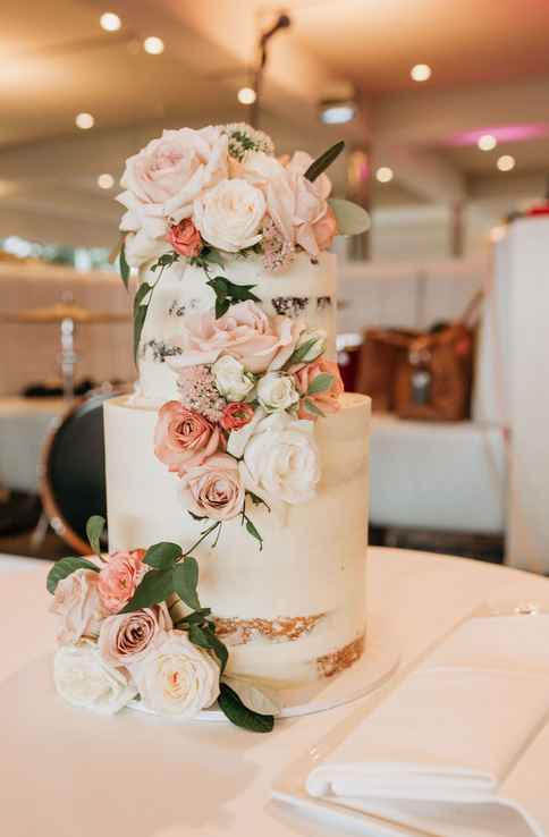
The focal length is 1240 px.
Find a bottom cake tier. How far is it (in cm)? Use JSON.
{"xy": [293, 564], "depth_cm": 96.6}
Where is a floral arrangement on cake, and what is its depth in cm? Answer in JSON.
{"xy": [245, 413], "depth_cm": 90.9}
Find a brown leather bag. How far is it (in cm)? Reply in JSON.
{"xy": [421, 370], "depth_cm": 341.2}
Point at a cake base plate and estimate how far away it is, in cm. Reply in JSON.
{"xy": [326, 687], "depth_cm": 99.0}
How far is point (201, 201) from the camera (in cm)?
92.2
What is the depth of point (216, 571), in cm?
96.3
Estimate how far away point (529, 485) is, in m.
2.88
